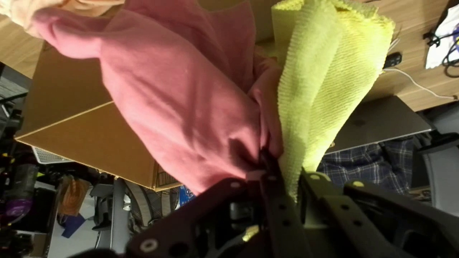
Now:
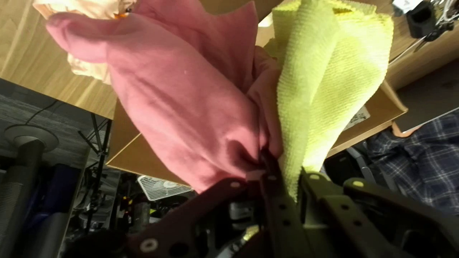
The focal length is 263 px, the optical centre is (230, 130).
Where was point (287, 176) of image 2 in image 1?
moved
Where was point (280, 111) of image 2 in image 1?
moved
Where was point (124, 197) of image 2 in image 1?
[4, 154]
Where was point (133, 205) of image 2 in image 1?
[16, 165]
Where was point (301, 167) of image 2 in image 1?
moved
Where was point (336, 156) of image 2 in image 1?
hidden
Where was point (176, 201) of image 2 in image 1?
[72, 168]
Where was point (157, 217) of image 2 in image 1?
[46, 182]
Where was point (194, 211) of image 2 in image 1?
on the gripper
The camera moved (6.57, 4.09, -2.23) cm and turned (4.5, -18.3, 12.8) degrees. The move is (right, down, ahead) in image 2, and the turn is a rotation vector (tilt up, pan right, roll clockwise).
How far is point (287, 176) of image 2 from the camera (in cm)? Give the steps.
Match in image 1: it moved, so can't triangulate
Depth ≈ 13.0 cm
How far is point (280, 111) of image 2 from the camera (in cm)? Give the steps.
Match in image 1: it moved, so can't triangulate
Depth ≈ 13.1 cm
